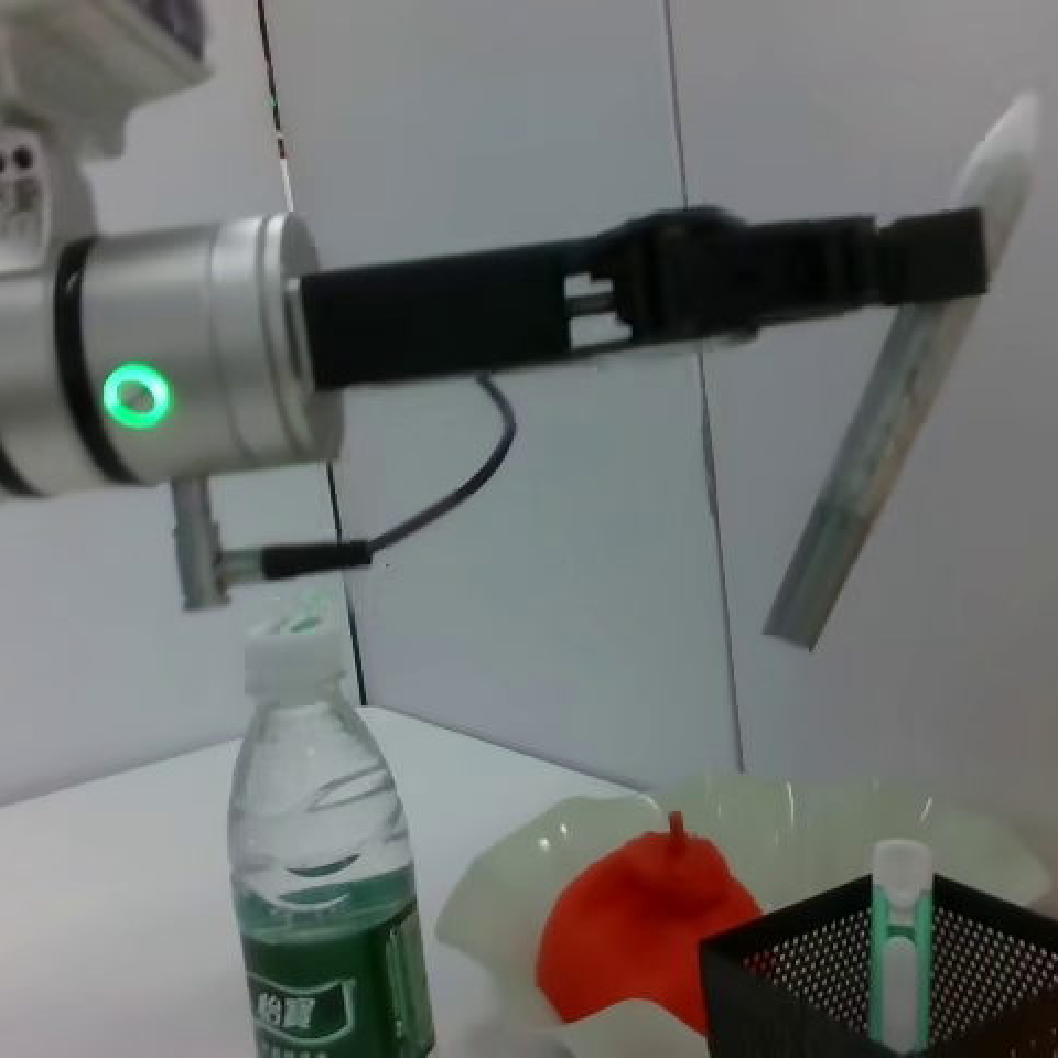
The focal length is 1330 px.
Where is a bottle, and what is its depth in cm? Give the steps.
Position in the image: (322, 880)
Edges: (232, 848), (407, 825)
Size in pixels = √((407 − 232)² + (848 − 825)²) = 177 px
Actual size ≈ 5.7 cm
Depth = focal length × actual size / size in pixels = 1330 × 5.7 / 177 = 42.8 cm
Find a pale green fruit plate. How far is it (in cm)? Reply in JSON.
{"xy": [823, 810], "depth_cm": 58.2}
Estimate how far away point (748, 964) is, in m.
0.339
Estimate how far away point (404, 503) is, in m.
0.917
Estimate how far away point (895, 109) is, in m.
0.540
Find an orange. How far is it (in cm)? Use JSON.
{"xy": [640, 926], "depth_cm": 47.8}
